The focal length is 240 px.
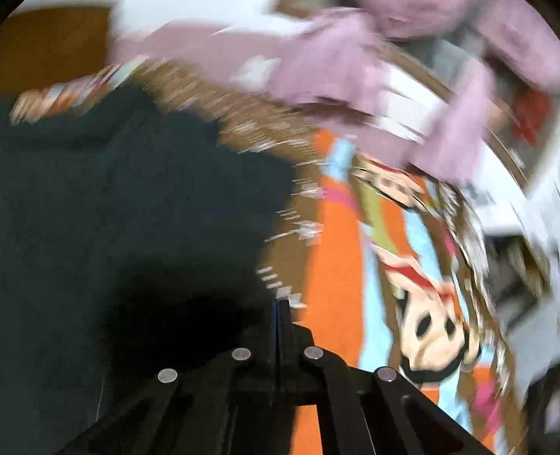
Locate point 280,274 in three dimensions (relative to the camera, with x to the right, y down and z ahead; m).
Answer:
(0.001, 0.044, 0.218)

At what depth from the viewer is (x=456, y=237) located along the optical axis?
72.1 centimetres

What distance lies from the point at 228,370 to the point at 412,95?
1.17 metres

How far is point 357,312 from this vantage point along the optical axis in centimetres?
22.6

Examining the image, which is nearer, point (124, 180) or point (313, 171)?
point (124, 180)

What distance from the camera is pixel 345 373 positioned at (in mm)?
63

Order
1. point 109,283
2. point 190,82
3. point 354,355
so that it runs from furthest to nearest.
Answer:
1. point 190,82
2. point 354,355
3. point 109,283

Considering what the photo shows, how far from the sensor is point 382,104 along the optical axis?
2.883 ft

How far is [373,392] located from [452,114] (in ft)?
3.87

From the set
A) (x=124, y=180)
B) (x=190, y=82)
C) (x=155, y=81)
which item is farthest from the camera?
(x=190, y=82)

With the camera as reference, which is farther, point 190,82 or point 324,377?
point 190,82

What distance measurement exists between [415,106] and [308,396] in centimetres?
117.2

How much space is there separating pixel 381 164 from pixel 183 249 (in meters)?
0.91

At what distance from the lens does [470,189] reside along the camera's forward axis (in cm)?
94.8

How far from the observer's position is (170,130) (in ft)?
1.02

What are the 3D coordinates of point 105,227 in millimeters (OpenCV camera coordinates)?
(-156, -3, 168)

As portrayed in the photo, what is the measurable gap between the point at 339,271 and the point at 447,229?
0.69m

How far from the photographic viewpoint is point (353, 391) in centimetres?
5.4

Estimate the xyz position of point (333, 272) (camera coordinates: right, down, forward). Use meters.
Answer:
(0.059, 0.048, 0.250)

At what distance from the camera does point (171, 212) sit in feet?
0.67

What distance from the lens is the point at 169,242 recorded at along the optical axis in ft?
0.59

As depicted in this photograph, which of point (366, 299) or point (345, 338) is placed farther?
point (366, 299)

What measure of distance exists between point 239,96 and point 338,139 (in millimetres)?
418
